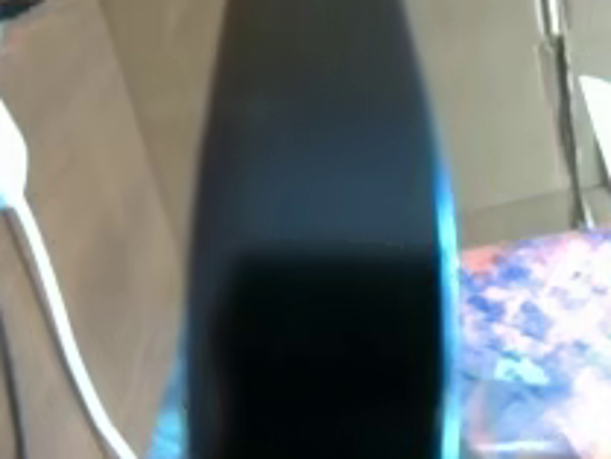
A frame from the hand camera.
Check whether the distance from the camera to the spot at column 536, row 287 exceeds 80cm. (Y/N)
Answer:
Y
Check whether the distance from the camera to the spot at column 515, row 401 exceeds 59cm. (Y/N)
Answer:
Y
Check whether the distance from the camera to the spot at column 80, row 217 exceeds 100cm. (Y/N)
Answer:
N
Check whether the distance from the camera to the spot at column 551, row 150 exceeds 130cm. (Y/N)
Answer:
N
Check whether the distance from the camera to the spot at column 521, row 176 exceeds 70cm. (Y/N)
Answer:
Y
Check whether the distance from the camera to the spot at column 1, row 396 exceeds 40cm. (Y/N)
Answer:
Y
